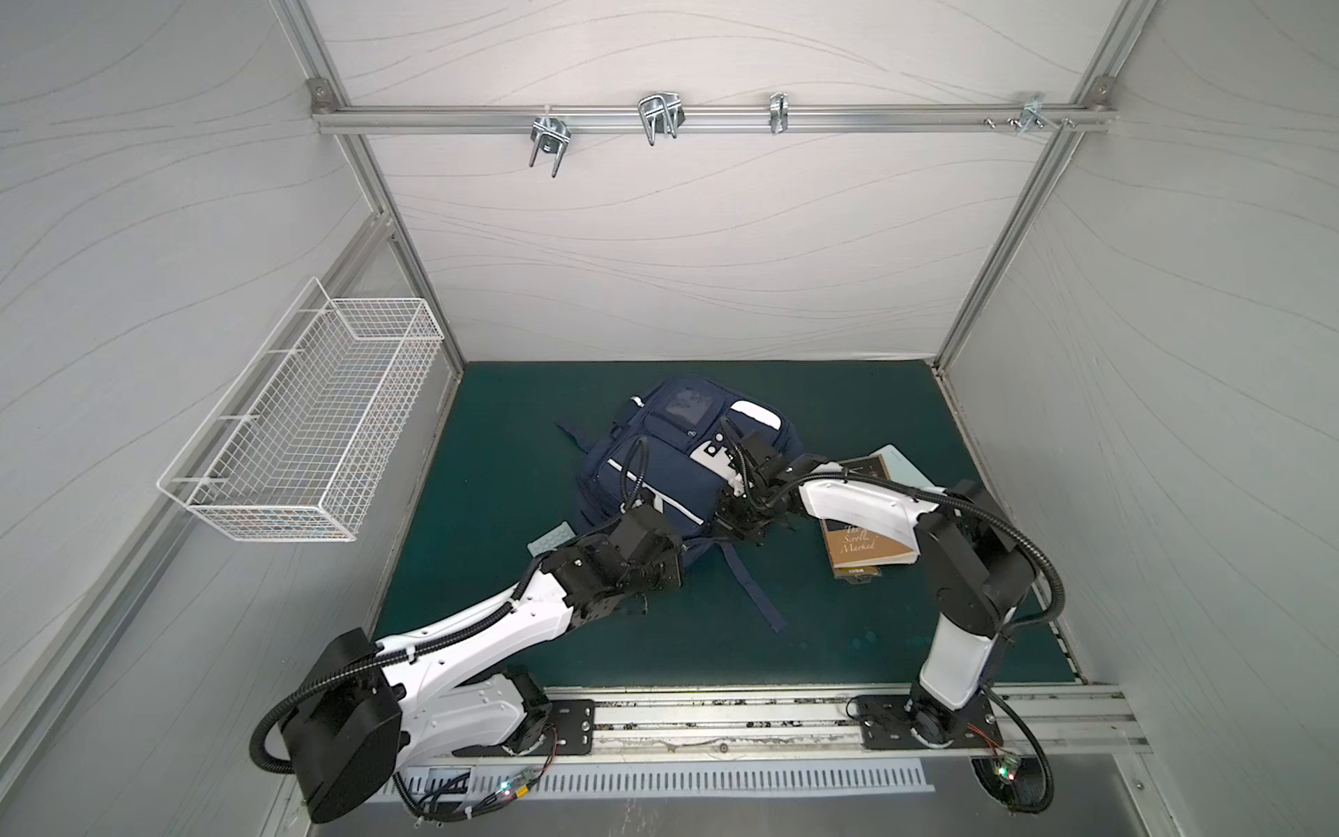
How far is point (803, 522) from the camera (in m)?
0.680
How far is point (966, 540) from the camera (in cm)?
55.7
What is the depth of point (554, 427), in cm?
113.4
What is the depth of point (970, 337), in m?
1.192
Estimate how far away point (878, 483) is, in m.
0.593
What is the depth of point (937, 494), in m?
0.531
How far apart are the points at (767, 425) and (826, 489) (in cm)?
40.9
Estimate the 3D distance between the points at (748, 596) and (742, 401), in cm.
40.0
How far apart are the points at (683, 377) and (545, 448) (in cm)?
33.7
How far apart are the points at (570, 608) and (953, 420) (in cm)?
96.3
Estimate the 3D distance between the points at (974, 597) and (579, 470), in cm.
69.7
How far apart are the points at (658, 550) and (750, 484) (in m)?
0.196
